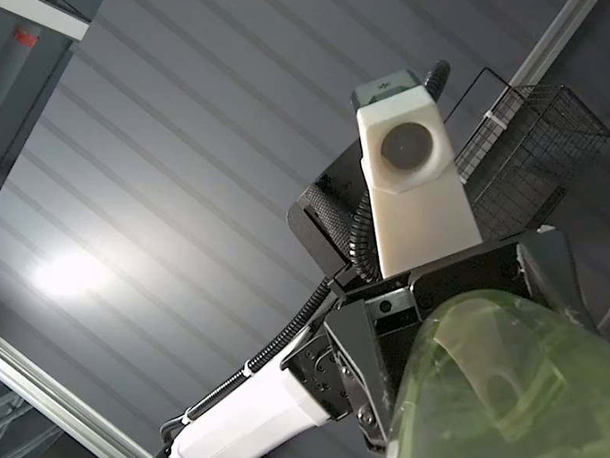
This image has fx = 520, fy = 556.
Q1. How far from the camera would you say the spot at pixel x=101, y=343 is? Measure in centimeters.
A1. 88.2 centimeters

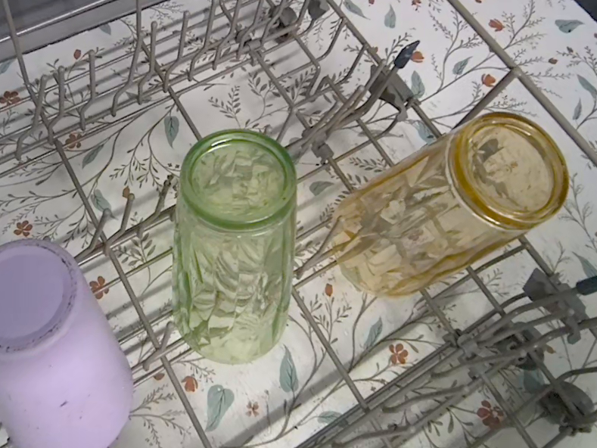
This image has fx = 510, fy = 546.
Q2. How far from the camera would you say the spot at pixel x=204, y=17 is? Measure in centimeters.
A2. 51.6 centimeters

